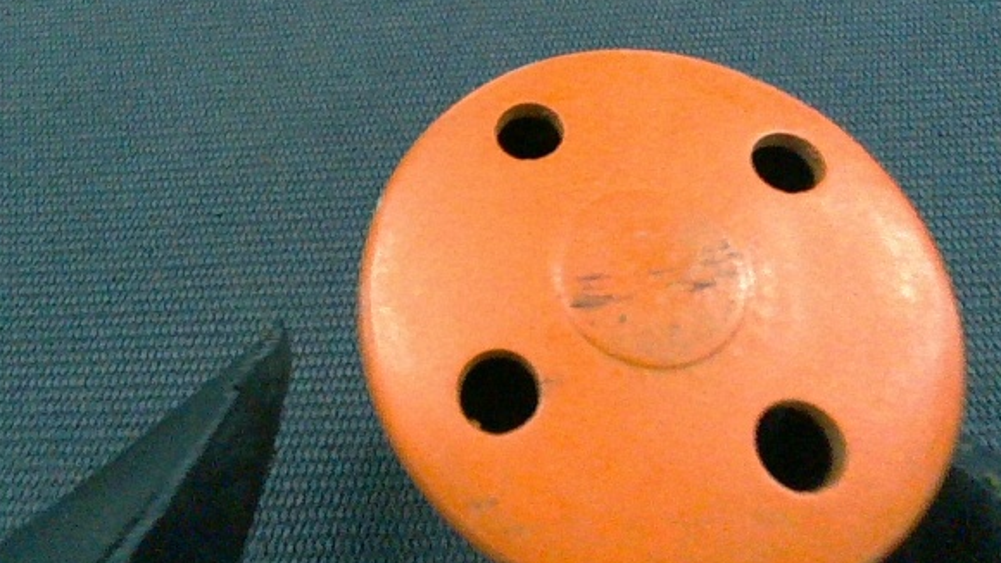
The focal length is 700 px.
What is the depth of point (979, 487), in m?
0.07
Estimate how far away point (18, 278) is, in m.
0.15
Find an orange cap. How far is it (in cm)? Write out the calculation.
Pixel: (663, 342)
Endpoints: (361, 325), (958, 325)
Span in pixels = 958 - 361 = 597 px
True span: about 5.8 cm
Depth = focal length * true span / span in pixels = 700 * 5.8 / 597 = 6.8 cm
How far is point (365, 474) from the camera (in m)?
0.12
